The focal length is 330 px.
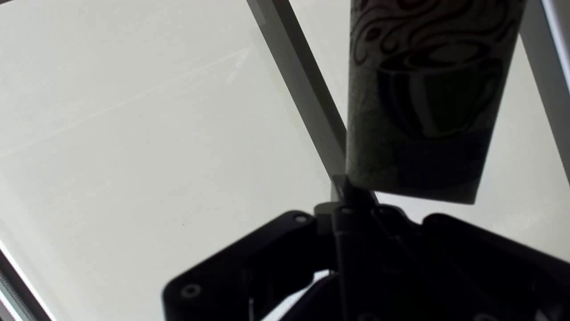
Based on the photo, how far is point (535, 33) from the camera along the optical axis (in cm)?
108.9

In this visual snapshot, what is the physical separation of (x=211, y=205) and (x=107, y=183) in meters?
0.255

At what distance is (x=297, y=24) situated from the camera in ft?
2.881

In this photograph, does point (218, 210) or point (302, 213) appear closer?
point (302, 213)

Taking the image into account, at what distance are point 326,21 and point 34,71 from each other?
72.1 cm

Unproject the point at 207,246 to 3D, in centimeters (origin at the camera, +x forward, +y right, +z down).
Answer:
(86.2, -21.2, 22.3)

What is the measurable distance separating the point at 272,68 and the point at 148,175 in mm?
420

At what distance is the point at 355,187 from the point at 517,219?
1.253 m

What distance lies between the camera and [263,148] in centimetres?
87.8

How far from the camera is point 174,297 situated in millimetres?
81

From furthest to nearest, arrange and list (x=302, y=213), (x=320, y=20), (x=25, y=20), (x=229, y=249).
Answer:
(x=320, y=20), (x=25, y=20), (x=302, y=213), (x=229, y=249)

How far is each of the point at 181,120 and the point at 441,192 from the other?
0.783 m

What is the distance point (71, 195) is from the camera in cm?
78.0

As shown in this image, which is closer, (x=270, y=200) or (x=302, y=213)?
(x=302, y=213)

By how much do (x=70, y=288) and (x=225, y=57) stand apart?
0.687 m

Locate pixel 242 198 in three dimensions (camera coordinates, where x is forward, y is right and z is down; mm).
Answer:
(873, -121, 99)

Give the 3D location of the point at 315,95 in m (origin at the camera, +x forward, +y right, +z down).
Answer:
(0.903, 0.078, -0.183)

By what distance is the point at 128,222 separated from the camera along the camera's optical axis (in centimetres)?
81.3

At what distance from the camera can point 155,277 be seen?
839 mm

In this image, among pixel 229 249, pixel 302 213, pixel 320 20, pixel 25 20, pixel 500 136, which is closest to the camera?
pixel 229 249

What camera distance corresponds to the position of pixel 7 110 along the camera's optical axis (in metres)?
0.732

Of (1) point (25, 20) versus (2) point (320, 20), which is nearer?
(1) point (25, 20)

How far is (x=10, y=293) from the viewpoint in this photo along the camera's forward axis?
719 mm
